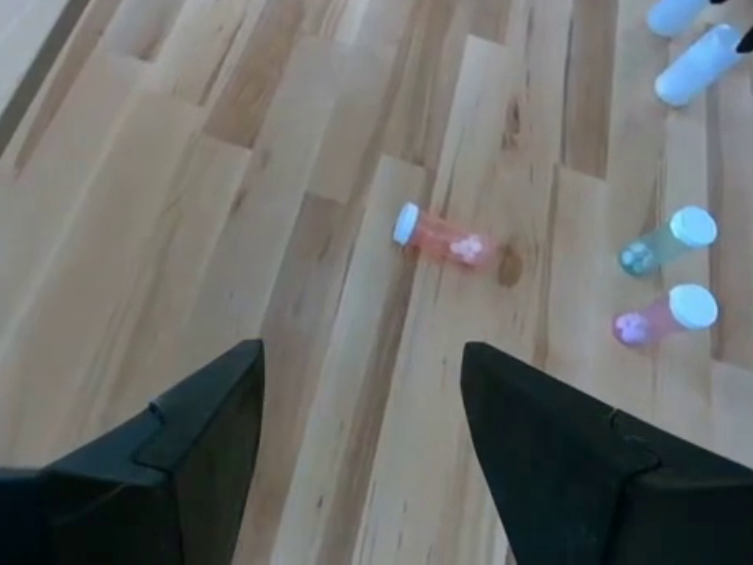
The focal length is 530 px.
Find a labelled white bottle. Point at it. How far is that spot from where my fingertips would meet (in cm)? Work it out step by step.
Where the fingertips would meet: pixel (374, 368), depth ≈ 11.0 cm
Labelled white bottle: pixel (708, 57), depth ≈ 41.3 cm
Forward = object depth - fingertip depth = 41.3 - 11.0 = 30.3 cm
Right of the fingertips ≈ 29.2 cm
Down from the fingertips ≈ -19.2 cm
Total distance = sqrt(forward^2 + right^2 + down^2) = sqrt(30.3^2 + 29.2^2 + (-19.2)^2) = 46.3 cm
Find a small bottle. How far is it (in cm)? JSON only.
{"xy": [686, 232], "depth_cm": 33.1}
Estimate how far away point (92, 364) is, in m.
0.306
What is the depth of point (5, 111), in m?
0.193
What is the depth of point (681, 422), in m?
0.351
